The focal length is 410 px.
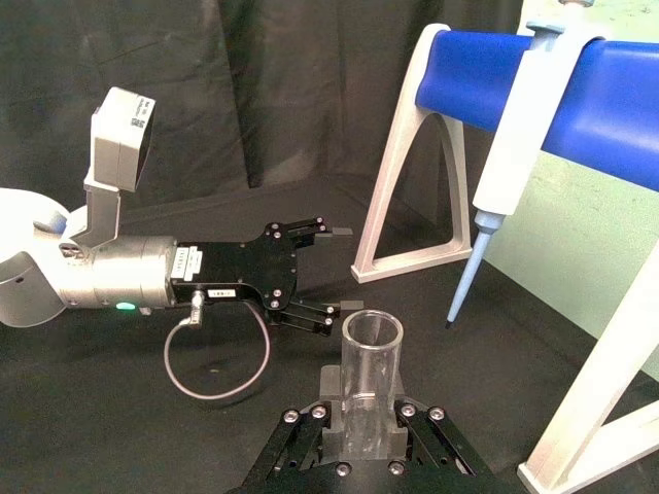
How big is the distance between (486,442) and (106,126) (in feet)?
1.132

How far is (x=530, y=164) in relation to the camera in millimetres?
264

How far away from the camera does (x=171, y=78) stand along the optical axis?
613 millimetres

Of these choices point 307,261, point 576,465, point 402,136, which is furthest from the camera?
point 307,261

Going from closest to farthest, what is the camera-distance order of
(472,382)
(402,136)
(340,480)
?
1. (340,480)
2. (472,382)
3. (402,136)

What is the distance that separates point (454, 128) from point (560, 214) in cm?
43.5

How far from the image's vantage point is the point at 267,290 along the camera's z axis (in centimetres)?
31.2

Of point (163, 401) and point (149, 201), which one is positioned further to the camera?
point (149, 201)

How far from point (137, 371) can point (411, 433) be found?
12.76 inches

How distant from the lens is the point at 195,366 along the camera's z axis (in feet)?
1.253

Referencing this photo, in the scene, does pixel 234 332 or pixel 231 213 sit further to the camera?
pixel 231 213

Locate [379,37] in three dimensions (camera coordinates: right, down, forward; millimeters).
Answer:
(85, -356, 682)

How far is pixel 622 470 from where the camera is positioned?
11.43 inches

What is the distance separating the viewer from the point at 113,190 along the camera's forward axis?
0.759 feet

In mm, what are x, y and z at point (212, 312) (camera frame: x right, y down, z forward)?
(-128, 71, 447)

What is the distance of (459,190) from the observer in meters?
0.480

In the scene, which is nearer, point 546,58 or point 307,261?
point 546,58

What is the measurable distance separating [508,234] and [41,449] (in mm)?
862

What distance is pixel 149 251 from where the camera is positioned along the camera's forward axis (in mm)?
306

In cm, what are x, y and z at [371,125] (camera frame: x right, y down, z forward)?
(8.0, -23.3, 76.8)

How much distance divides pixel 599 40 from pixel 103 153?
11.51 inches

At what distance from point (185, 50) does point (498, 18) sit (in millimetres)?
508

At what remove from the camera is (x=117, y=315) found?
1.468ft
